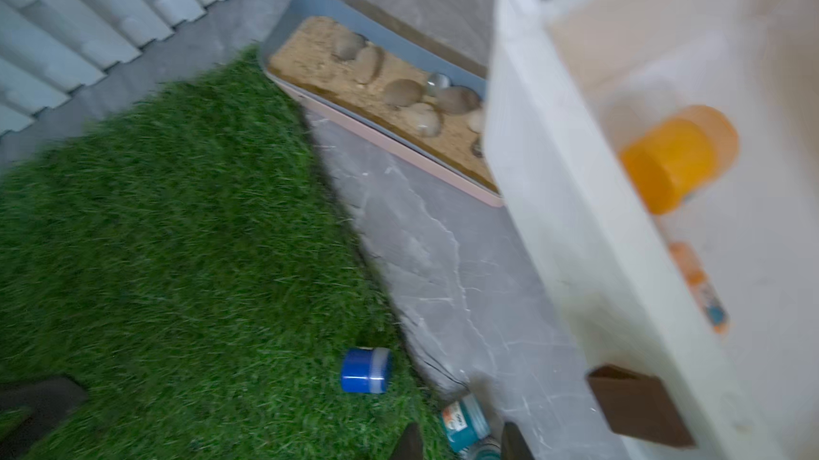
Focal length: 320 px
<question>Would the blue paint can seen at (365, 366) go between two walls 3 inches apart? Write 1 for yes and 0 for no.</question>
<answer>1</answer>
